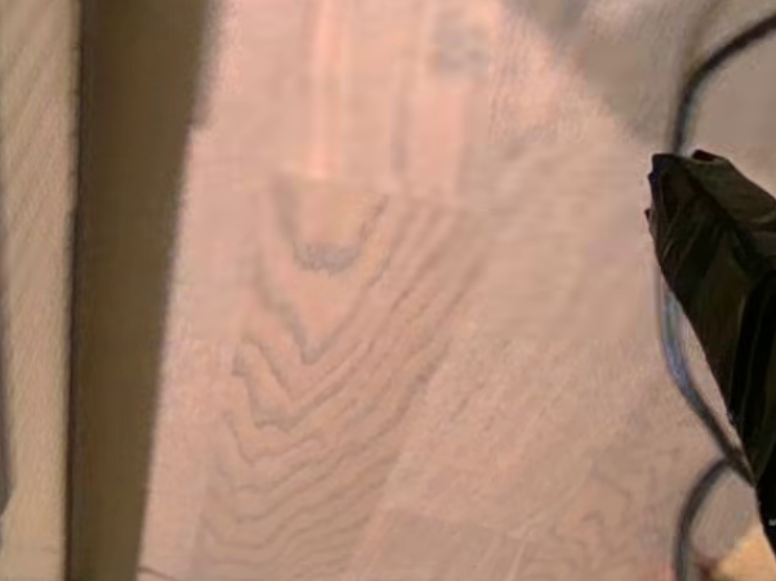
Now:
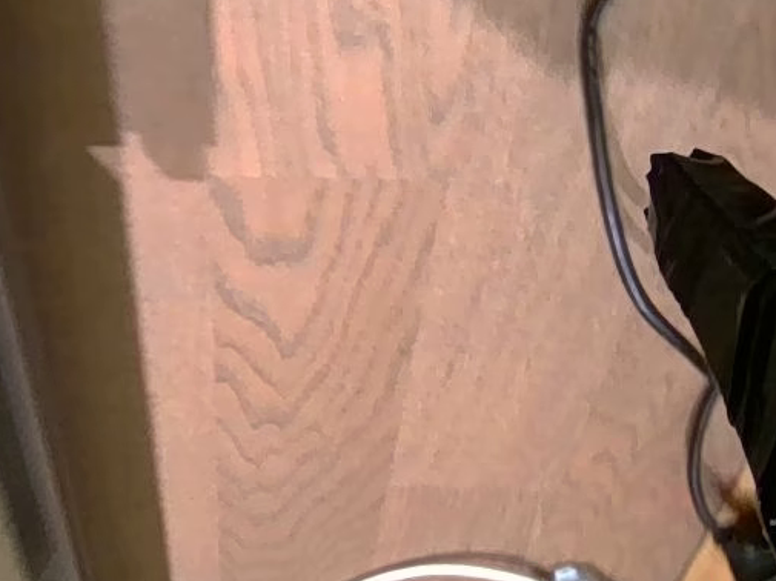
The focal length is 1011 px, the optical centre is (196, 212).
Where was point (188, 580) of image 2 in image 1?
[156, 564]
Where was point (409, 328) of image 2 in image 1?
[434, 356]
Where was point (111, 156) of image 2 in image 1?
[187, 134]
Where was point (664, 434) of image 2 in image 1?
[659, 505]
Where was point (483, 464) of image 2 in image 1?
[474, 503]
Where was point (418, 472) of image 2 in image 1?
[409, 499]
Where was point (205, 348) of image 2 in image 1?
[228, 339]
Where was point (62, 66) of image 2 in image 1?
[154, 36]
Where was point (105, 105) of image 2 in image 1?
[187, 83]
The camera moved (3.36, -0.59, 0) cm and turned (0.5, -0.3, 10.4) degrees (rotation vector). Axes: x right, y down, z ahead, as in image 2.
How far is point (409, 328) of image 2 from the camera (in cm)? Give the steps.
In image 1: (434, 356)
Lens distortion: small
With the camera's turn undone = (434, 356) rotated by (-0.5, 0.3, -10.4) degrees = (463, 319)
Shift in x = 463 - 409 = 54 px
Pixels from centre = 463 - 196 = 267 px
Depth = (focal length × move right - pixels from centre × move ahead) / shift = (1011 × 3.36 - 267 × 0) / 54 = (3396.96 - 0) / 54 = 3396.96 / 54 = 62.9 cm
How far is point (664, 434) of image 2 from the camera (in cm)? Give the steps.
In image 1: (659, 505)
Lens distortion: small
With the camera's turn undone = (659, 505) rotated by (-0.5, 0.3, -10.4) degrees = (713, 426)
Shift in x = 713 - 664 = 49 px
Pixels from centre = 713 - 196 = 517 px
Depth = (focal length × move right - pixels from centre × move ahead) / shift = (1011 × 3.36 - 517 × 0) / 49 = (3396.96 - 0) / 49 = 3396.96 / 49 = 69.3 cm
